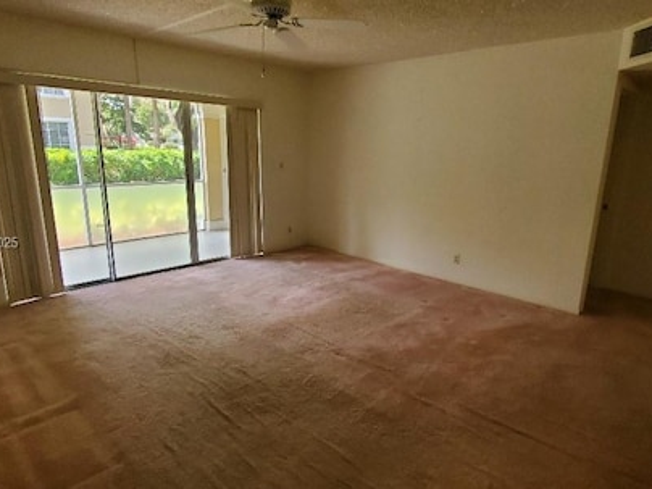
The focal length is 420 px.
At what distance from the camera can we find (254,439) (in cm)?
218

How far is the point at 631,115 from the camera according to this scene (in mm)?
4264

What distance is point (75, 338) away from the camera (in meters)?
3.27

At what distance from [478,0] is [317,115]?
133 inches

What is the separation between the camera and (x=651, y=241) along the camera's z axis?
14.1 ft

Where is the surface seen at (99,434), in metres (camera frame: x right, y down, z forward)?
(-1.17, 0.98, 2.20)

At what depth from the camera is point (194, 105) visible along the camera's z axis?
5088 mm

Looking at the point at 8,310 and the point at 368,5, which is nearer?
the point at 368,5

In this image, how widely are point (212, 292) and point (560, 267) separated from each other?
3418 millimetres

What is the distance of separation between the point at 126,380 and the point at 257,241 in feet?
10.6

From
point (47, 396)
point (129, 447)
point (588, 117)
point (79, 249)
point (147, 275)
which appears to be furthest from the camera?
point (79, 249)

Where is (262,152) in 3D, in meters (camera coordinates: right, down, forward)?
(-0.84, -1.22, 5.60)

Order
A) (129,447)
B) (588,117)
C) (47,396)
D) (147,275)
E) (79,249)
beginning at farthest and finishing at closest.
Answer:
(79,249), (147,275), (588,117), (47,396), (129,447)

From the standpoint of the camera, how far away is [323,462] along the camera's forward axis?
202cm

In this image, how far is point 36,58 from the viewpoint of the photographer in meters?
3.71

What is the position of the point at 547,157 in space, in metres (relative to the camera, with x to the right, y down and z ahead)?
(2.07, -0.81, 3.85)

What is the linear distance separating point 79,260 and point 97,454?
4.06 m

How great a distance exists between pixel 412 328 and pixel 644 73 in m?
2.89

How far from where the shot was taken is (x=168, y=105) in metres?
6.72

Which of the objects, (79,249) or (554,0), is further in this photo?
(79,249)

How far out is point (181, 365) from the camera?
9.48ft

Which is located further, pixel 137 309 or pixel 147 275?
pixel 147 275

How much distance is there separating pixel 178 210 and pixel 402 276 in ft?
14.4
